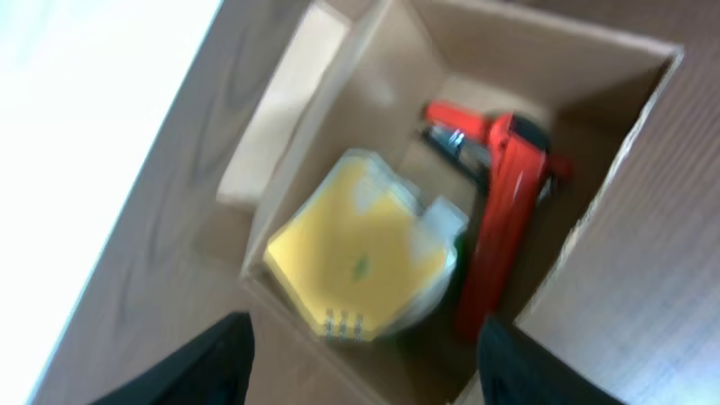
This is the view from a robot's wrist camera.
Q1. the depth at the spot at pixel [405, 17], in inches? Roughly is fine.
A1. 9 inches.

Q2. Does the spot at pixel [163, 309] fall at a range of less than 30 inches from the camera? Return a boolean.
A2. True

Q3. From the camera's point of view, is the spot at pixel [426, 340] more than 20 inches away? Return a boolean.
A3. False

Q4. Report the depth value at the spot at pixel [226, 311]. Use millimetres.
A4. 364 millimetres.

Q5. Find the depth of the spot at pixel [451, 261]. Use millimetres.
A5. 171 millimetres.

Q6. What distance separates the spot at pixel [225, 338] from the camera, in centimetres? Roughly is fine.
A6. 8 centimetres.

